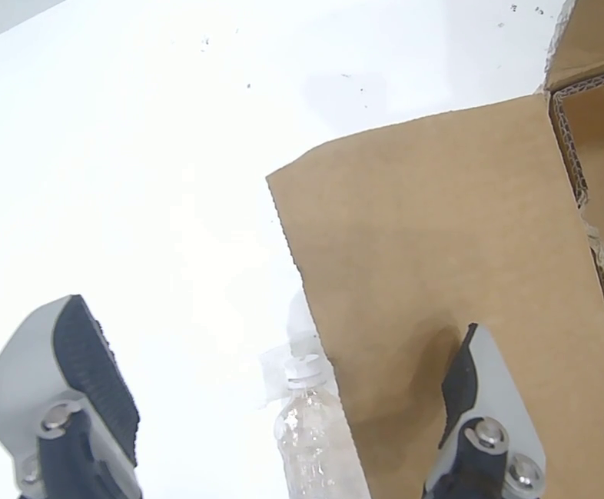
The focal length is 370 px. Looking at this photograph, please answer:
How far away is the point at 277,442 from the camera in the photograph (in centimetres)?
30.8

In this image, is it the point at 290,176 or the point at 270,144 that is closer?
the point at 290,176

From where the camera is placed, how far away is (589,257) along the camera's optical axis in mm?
151

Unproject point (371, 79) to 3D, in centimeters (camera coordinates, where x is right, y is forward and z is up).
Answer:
(5.7, 32.7, 13.9)

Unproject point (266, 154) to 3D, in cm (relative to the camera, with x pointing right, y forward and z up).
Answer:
(-3.1, 32.8, 8.1)

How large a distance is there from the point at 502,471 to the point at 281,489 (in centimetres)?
29.6

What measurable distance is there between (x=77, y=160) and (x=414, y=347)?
1.119 ft

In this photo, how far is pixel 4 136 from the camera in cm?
34.4

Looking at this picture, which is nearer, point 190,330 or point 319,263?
point 319,263

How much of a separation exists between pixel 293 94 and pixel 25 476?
321 millimetres

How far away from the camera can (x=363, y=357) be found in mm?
140

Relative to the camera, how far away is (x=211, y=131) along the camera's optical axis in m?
0.332

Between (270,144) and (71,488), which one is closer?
(71,488)

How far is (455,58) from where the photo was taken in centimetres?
32.4

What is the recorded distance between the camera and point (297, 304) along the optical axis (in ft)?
1.039

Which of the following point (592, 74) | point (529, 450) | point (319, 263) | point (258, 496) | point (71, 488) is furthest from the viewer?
point (258, 496)

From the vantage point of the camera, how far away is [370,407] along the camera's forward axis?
5.51 inches

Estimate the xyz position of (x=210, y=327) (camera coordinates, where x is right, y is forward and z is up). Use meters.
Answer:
(-0.081, 0.320, -0.069)

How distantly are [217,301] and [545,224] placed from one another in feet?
0.815

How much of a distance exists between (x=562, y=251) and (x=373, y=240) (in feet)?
0.253

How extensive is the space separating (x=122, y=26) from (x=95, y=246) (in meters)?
0.199

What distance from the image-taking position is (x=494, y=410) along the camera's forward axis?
0.289 feet

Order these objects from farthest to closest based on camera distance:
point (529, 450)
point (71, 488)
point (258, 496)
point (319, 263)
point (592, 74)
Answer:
1. point (258, 496)
2. point (592, 74)
3. point (319, 263)
4. point (529, 450)
5. point (71, 488)
